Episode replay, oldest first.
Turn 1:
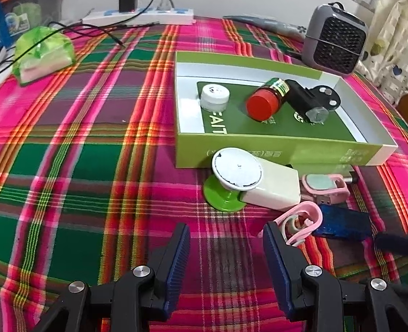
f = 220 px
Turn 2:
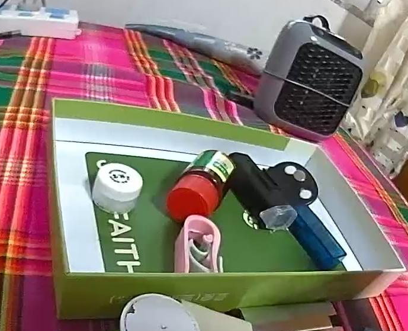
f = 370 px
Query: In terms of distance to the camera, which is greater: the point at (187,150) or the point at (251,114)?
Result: the point at (251,114)
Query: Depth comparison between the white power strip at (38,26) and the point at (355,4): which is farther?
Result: the point at (355,4)
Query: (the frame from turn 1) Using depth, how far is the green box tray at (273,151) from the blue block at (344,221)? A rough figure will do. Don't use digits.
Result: three inches
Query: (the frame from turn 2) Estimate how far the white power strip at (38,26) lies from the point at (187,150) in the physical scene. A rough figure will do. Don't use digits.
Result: eleven inches
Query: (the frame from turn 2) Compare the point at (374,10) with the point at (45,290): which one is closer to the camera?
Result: the point at (45,290)
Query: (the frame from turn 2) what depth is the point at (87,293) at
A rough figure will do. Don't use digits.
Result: five inches
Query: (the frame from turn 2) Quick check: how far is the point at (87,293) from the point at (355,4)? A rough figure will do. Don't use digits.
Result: thirty-eight inches
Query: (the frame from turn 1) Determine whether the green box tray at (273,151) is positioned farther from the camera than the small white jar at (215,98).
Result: no
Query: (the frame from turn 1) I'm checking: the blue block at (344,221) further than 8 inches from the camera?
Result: no
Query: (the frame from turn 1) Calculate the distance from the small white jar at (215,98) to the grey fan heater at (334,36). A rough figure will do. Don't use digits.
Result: eleven inches
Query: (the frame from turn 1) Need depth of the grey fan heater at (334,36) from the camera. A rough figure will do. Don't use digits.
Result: eleven inches
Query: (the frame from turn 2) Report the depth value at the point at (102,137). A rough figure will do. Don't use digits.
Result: ten inches
